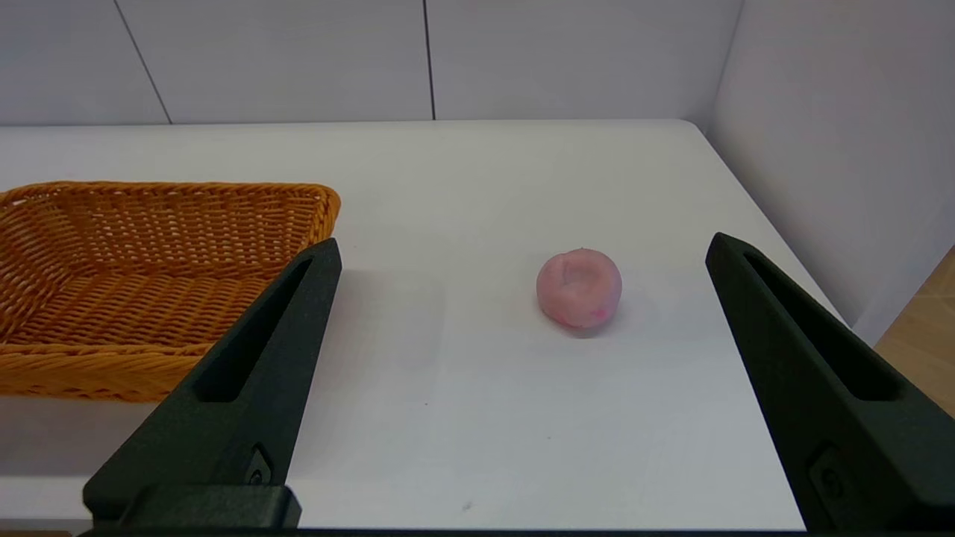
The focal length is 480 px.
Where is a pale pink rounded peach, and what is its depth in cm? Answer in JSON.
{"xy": [578, 278], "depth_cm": 33.8}
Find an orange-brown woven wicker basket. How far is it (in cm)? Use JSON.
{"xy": [140, 262], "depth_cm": 40.7}
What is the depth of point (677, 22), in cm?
56.0
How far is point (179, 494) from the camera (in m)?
0.06
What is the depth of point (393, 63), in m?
0.60
